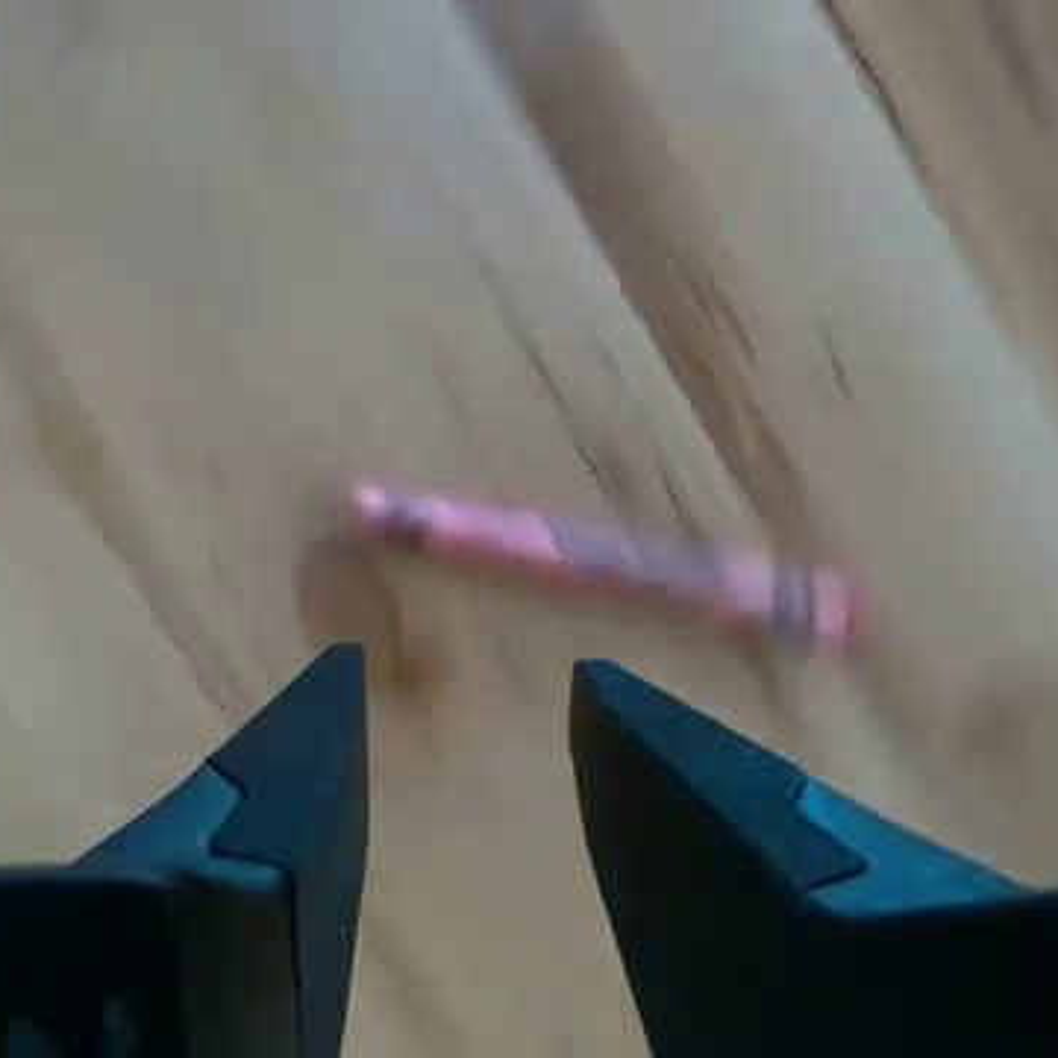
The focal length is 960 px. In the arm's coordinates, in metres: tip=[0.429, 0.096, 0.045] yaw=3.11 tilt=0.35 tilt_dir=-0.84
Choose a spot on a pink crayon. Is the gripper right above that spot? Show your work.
Pink crayon: at (747, 589)
Where the gripper would land: (539, 610)
Error right in the picture: about 0.033 m
Error up in the picture: about 0.004 m
Picture right, in the arm's axes = (cos(yaw), sin(yaw)) = (cos(3.11), sin(3.11)) = (-1.000, 0.032)
Picture up, in the arm's axes = (-sin(yaw), cos(yaw)) = (-0.032, -1.000)
Move = error right * picture right + error up * picture up = 0.033 * (-1.000, 0.032) + 0.004 * (-0.032, -1.000) = (-0.033, -0.003) m
Target = tip + move = (0.429, 0.096) + (-0.033, -0.003) = (0.396, 0.093) m
Length of the move = sqrt((-0.033)^2 + (-0.003)^2) = 0.033 m
Lined up (within 0.02 m)? 0.033 >= 0.02, so no
